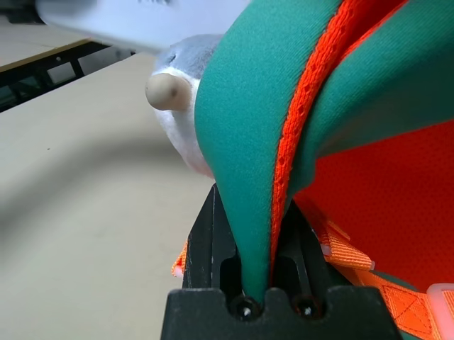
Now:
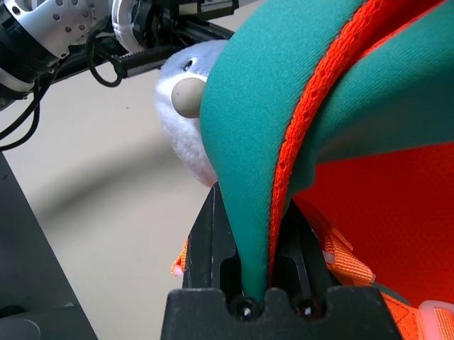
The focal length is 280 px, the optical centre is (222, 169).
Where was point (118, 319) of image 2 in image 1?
out of view
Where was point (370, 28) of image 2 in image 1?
on the gripper
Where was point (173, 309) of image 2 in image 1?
on the gripper
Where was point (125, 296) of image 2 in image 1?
out of view
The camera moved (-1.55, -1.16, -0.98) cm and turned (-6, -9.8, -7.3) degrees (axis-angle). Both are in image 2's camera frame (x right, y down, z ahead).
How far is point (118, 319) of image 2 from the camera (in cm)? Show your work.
Same point in image 1: out of view, so can't triangulate
Depth ~ 24.3 cm
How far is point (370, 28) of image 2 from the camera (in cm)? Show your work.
Same point in image 1: it moves with the camera, so can't triangulate
Depth ~ 5.9 cm
